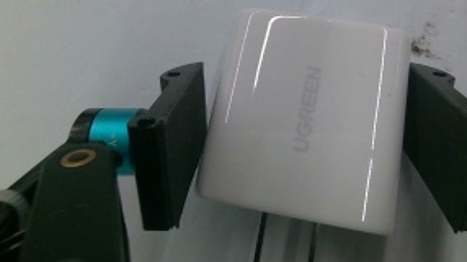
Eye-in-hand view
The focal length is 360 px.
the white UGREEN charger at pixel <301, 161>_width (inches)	1.8
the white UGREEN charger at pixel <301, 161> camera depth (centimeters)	8.0
